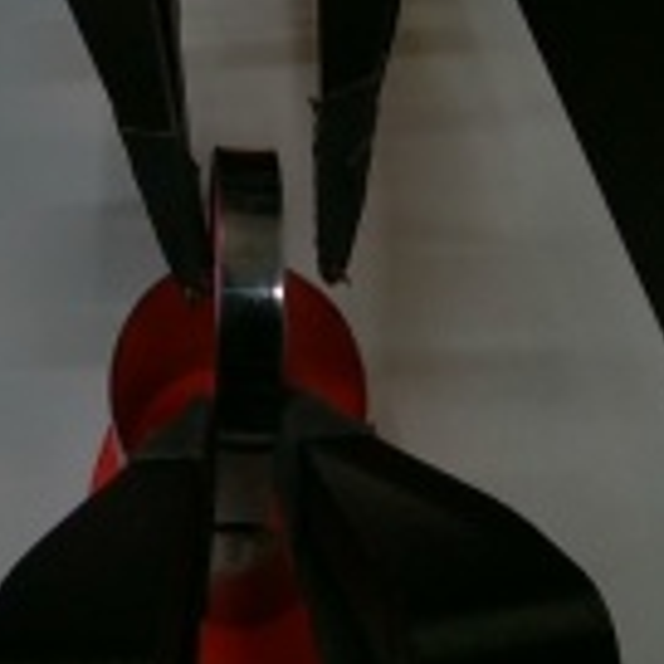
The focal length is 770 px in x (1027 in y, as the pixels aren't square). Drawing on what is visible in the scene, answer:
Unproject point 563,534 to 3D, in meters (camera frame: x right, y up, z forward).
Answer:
(0.057, -0.038, 0.201)

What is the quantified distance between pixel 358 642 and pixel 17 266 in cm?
15.8

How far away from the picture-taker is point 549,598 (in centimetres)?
7.9

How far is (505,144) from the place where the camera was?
27.5cm

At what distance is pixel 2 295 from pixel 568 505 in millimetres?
164

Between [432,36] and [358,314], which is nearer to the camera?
[358,314]

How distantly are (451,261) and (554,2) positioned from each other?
127 millimetres

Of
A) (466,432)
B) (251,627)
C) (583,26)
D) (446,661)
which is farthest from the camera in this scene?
(583,26)

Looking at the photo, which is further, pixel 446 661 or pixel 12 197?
pixel 12 197

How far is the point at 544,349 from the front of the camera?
0.230m

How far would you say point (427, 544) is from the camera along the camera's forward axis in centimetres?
8.8

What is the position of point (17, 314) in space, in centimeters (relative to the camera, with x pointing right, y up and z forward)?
(-9.3, 0.4, 21.7)

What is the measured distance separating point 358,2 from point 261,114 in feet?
0.387

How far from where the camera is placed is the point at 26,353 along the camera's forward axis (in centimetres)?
21.0

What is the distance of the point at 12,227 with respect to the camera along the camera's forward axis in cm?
23.3

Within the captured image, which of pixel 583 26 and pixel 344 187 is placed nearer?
pixel 344 187

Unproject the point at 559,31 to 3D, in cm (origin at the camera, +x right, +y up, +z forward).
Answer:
(8.9, 8.9, 31.3)

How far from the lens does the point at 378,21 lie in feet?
0.520

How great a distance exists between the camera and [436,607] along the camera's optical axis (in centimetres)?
7.8

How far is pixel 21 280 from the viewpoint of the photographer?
0.223m

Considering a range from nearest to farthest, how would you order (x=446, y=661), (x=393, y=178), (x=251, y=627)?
1. (x=446, y=661)
2. (x=251, y=627)
3. (x=393, y=178)

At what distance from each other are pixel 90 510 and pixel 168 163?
0.257 feet

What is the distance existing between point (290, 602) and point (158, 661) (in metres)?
0.101
